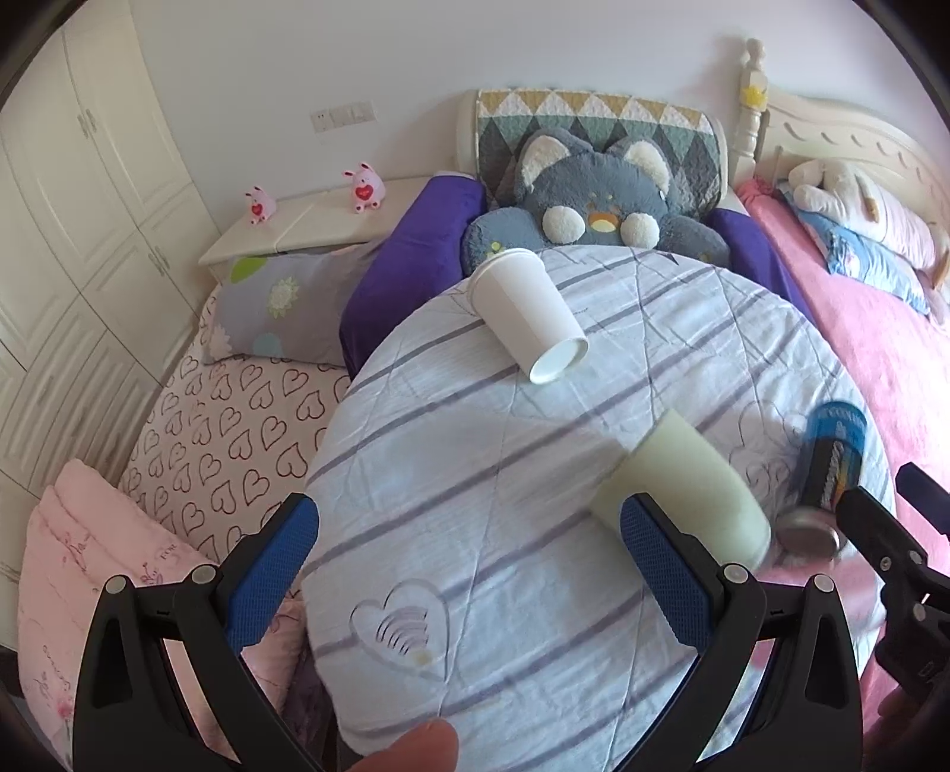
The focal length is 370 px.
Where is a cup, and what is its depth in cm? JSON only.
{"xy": [512, 293], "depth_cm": 26.8}
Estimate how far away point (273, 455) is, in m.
0.79
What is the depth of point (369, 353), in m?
0.62
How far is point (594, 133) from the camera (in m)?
0.72
